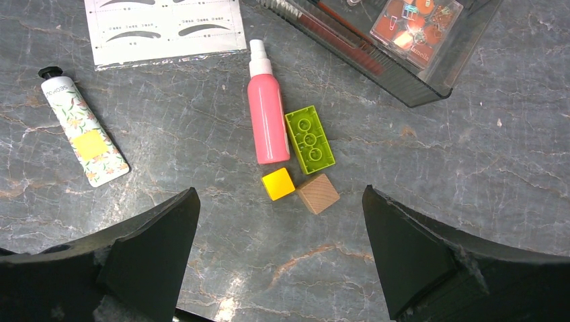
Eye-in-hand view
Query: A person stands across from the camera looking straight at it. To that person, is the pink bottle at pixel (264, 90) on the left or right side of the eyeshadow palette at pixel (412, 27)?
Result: right
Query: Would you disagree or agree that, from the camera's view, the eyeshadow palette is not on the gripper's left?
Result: agree
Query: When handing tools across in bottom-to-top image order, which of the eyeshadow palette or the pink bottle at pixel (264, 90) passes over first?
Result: the pink bottle
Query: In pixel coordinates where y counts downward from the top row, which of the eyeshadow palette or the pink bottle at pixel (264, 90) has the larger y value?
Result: the pink bottle
